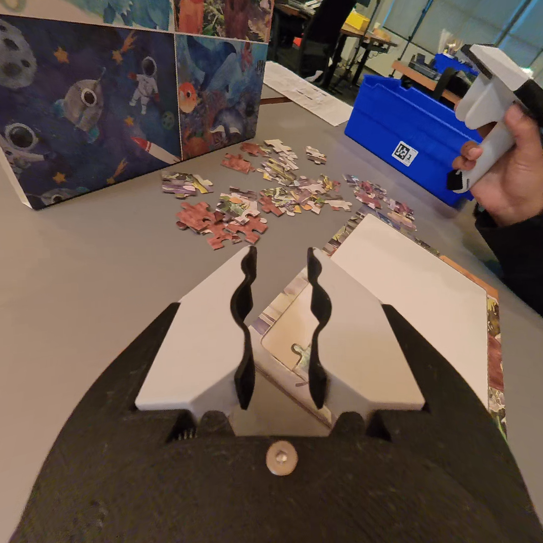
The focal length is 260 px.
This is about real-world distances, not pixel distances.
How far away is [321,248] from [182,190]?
6.13 inches

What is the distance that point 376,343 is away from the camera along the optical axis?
7.7 centimetres

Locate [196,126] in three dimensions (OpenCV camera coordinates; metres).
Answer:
(-0.082, -0.161, 0.304)

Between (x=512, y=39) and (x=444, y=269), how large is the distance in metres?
6.47

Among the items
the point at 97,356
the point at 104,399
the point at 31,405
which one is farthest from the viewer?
the point at 97,356

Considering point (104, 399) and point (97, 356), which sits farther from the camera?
point (97, 356)

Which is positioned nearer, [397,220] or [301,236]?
[301,236]

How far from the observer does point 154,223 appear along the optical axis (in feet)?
0.78

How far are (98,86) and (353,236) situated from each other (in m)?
0.27

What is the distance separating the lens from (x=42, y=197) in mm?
209

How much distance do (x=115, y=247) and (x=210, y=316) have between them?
0.16 metres

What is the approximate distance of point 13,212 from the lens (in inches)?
8.05

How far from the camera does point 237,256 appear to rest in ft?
0.41

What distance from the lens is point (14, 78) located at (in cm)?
16.8

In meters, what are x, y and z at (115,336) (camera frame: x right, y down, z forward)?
(-0.095, 0.040, 0.168)

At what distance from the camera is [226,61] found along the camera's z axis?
0.30 metres

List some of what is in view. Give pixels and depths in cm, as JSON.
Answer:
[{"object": "picture-covered puzzle box", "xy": [91, 100], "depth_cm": 20.7}, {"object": "grey table", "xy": [74, 287], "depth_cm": 18.1}, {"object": "white board", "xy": [411, 290], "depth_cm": 28.5}, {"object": "puzzle tray", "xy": [288, 324], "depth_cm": 21.0}, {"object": "blue bin", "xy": [407, 134], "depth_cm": 47.7}]

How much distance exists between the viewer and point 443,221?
0.43 meters
